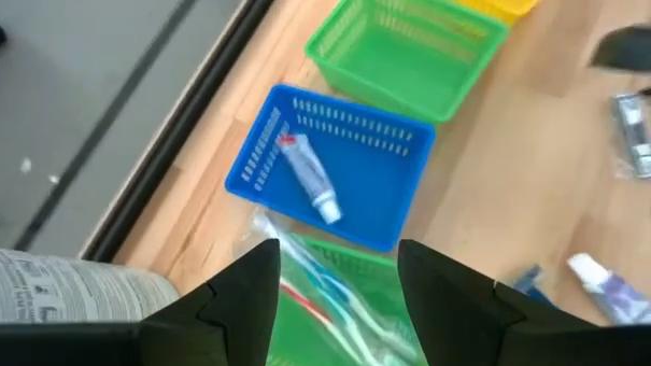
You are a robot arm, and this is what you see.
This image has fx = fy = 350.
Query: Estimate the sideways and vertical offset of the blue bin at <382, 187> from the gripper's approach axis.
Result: 2.3 inches to the right / 2.0 inches down
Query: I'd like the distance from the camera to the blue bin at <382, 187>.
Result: 13.1 inches
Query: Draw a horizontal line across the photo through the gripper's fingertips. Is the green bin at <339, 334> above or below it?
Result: below
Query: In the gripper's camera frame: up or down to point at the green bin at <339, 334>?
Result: down
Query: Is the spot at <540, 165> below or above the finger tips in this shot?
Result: above
